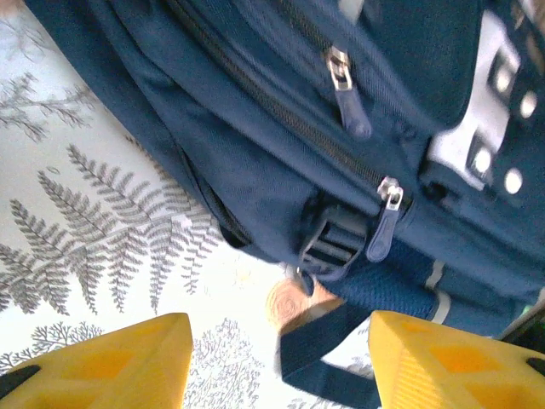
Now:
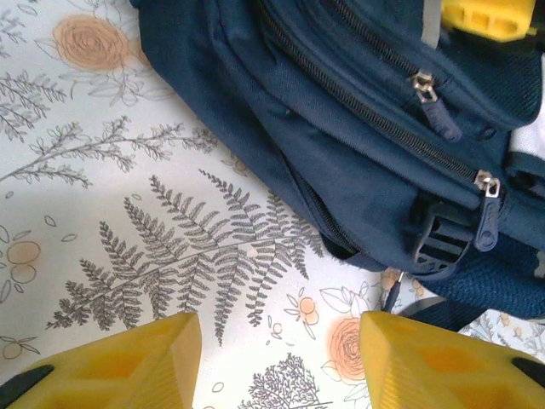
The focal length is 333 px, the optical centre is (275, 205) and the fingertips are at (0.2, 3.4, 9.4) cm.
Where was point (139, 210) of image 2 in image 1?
[57, 184]
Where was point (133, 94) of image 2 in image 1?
[37, 45]
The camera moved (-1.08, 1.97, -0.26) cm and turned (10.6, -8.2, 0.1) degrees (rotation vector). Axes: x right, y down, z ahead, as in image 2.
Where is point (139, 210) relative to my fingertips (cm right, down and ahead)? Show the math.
Same point in image 1: (57, 184)
Lens distortion: small
Without the rotation = (57, 184) rotated by (-10.6, 8.2, -0.1) degrees = (119, 245)
Shift in y = 245 − 210 = 35 px
Pixels from centre = 245 − 205 = 40 px
Depth = (focal length × move down − pixels from centre × move ahead) / shift = (333 × 1.97 − 40 × (-0.26)) / 35 = (656.01 − (-10.4)) / 35 = 666.41 / 35 = 19.0 cm
Right of the camera = (x − centre x) × depth / focal length = (139 − 275) × 19.0 / 333 = -7.8 cm
Down from the camera = (y − centre y) × depth / focal length = (210 − 205) × 19.0 / 333 = 0.3 cm
Offset = (right, down, depth) − fingertips = (-7.8, 0.3, 19.0) − (0.2, 3.4, 9.4) = (-8.0, -3.1, 9.6) cm
Between the fingers? no
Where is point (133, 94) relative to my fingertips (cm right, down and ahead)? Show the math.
Same point in image 1: (37, 45)
Lens distortion: small
Without the rotation = (37, 45) rotated by (-10.6, 8.2, -0.1) degrees = (115, 125)
Shift in y = 125 − 94 = 31 px
Pixels from centre = 125 − 205 = -80 px
Depth = (focal length × move down − pixels from centre × move ahead) / shift = (333 × 1.97 − (-80) × (-0.26)) / 31 = (656.01 − 20.8) / 31 = 635.21 / 31 = 20.5 cm
Right of the camera = (x − centre x) × depth / focal length = (133 − 275) × 20.5 / 333 = -8.7 cm
Down from the camera = (y − centre y) × depth / focal length = (94 − 205) × 20.5 / 333 = -6.8 cm
Offset = (right, down, depth) − fingertips = (-8.7, -6.8, 20.5) − (0.2, 3.4, 9.4) = (-8.9, -10.2, 11.1) cm
Between the fingers? no
